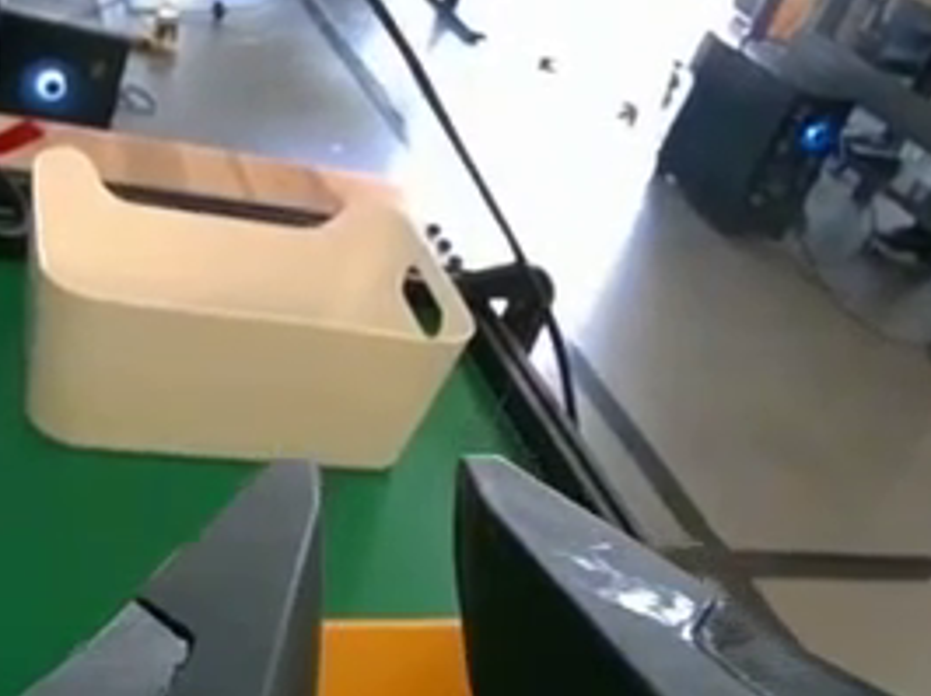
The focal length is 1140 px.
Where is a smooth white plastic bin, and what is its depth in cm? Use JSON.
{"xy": [229, 344], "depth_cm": 45.9}
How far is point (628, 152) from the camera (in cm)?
378.5
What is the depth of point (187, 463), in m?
0.498
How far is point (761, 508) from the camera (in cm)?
219.7
